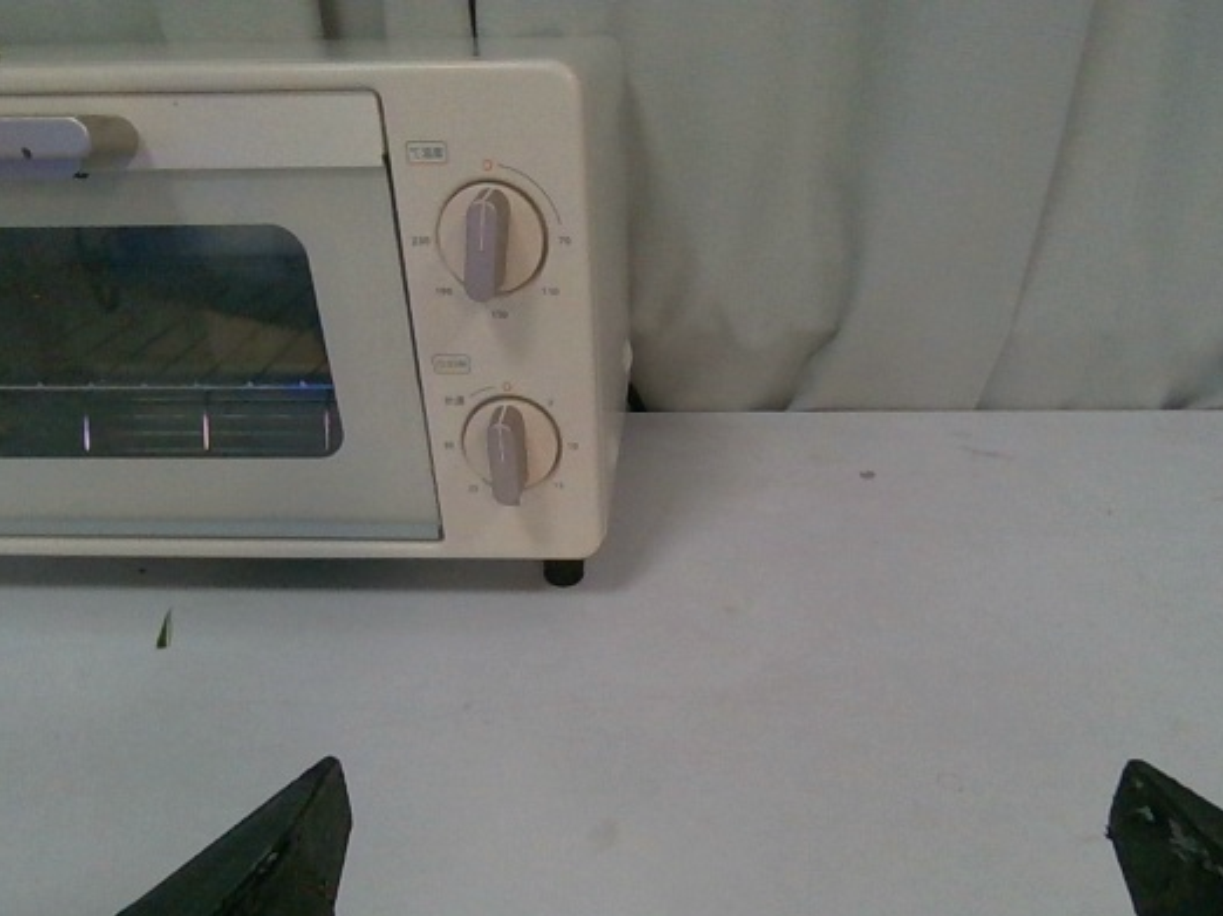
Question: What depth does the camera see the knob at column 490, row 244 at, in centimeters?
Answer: Close to 30.3 cm.

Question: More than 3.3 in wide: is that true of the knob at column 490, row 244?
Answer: no

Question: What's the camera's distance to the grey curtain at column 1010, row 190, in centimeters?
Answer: Close to 49.6 cm.

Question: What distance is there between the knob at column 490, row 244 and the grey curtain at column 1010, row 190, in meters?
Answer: They're about 0.329 m apart.

